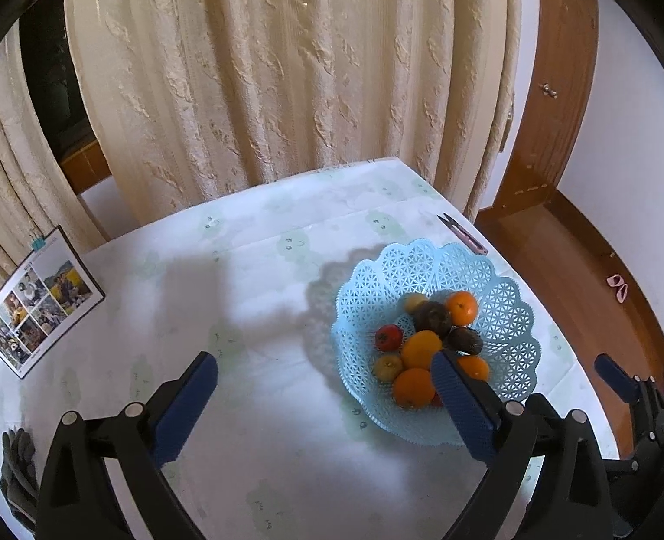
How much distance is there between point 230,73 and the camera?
42.3 cm

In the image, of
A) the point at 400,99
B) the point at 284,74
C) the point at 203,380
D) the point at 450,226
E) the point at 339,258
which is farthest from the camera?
the point at 400,99

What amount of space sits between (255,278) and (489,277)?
0.285 meters

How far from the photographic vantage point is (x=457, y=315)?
25.8cm

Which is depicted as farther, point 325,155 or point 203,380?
point 325,155

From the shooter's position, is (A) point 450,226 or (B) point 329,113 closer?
(A) point 450,226

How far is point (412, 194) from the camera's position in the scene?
43.7 cm

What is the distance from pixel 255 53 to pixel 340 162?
42.6 cm

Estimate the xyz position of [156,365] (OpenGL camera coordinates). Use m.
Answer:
(-0.208, -0.112, -0.252)

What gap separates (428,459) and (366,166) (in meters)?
0.477

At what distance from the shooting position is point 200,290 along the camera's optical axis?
0.320 m

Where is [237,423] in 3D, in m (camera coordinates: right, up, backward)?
(-0.092, -0.151, -0.218)

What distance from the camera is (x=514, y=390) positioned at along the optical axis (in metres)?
0.191

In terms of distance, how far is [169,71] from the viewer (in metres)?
0.311

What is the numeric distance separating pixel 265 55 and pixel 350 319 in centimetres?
61.3

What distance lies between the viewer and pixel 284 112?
1.928 ft

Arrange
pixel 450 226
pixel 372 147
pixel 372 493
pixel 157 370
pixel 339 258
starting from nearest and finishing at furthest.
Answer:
pixel 372 493 < pixel 157 370 < pixel 339 258 < pixel 450 226 < pixel 372 147

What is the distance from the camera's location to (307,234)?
0.377 meters

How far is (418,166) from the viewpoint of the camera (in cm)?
80.1

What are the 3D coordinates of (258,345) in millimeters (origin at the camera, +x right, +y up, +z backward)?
(-80, -82, -273)

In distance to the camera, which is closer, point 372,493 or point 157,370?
point 372,493

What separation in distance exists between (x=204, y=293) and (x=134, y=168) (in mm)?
424

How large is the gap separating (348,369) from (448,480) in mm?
155
